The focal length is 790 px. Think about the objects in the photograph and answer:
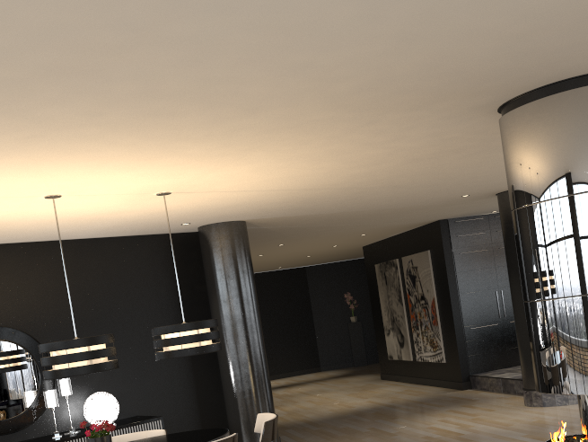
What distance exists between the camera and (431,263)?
1296 centimetres

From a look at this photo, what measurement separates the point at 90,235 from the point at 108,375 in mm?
1486

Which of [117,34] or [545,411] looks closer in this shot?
[117,34]

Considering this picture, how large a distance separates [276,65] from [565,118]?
75.0 inches

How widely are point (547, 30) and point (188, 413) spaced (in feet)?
21.4

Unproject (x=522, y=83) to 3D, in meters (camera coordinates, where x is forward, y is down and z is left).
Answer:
(4.62, -0.78, -1.31)

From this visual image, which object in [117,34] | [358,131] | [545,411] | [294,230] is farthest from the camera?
[294,230]

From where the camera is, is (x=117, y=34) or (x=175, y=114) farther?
(x=175, y=114)

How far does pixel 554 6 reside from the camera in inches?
134

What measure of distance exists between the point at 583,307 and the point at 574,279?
6.8 inches

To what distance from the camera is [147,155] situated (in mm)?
5144

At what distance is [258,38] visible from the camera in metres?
3.31

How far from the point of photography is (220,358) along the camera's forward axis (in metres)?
8.91

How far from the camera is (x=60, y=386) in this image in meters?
7.91

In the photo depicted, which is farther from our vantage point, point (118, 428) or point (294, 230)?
point (294, 230)

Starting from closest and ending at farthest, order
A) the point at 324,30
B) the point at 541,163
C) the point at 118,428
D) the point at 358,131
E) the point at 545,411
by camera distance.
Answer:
the point at 324,30, the point at 541,163, the point at 358,131, the point at 118,428, the point at 545,411

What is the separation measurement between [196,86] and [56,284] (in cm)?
513

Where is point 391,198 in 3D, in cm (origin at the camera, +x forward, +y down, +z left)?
(905, -25, -111)

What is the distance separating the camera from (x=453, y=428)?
9.02m

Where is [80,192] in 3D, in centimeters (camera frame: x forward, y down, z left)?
(605, -19, 157)

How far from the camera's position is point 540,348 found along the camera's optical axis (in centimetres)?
483

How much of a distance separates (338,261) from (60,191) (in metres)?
14.8

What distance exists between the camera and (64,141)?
4.51 meters
